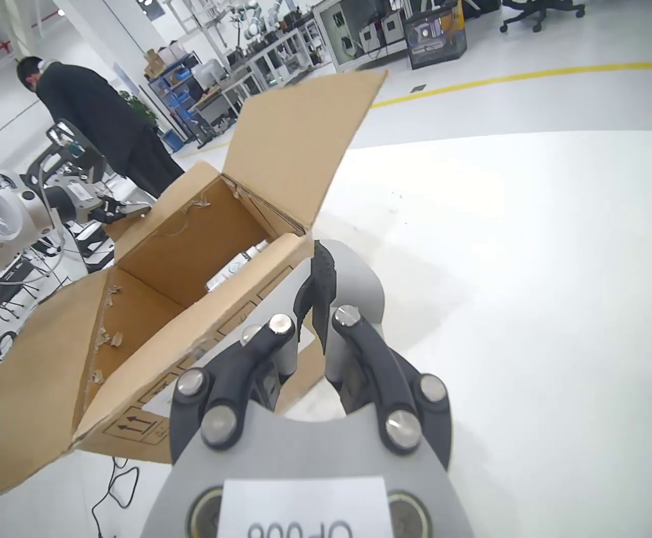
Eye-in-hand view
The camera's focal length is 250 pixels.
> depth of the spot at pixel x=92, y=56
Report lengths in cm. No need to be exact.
458 centimetres
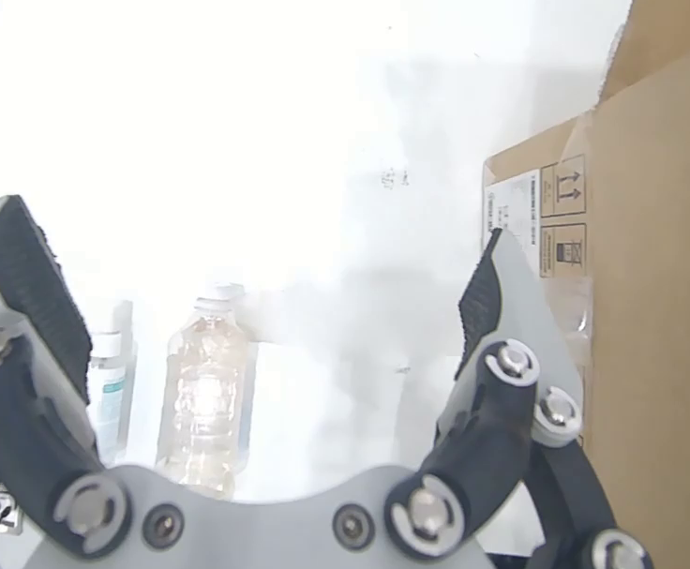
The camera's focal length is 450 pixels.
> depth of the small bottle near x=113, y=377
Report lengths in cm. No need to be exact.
38 centimetres
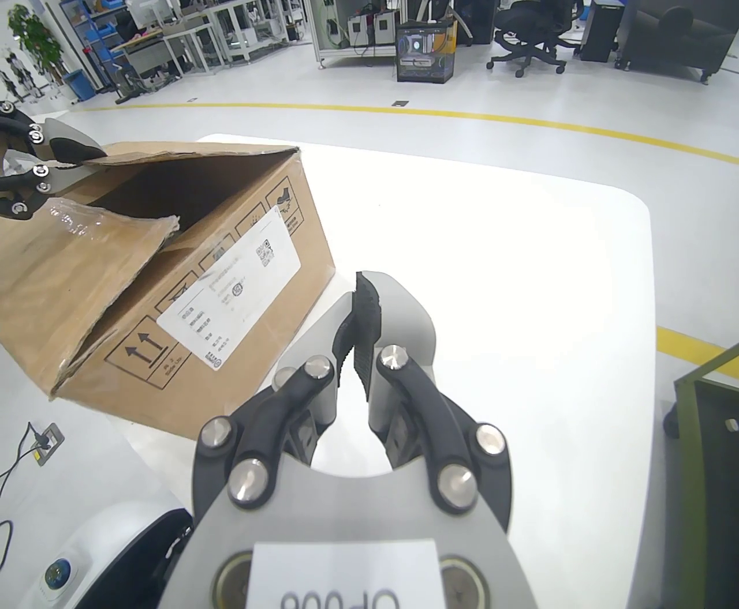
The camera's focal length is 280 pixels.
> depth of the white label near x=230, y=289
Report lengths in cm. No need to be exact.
21 centimetres
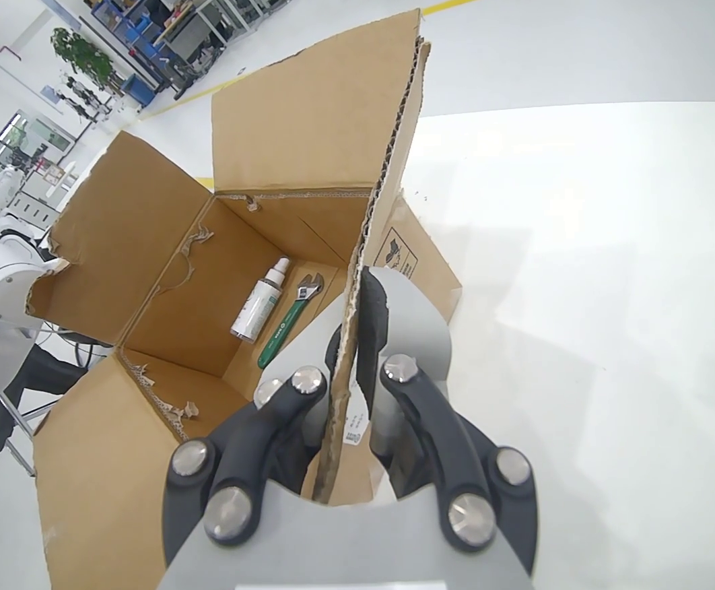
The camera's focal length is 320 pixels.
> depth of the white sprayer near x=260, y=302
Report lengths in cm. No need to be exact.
43 centimetres
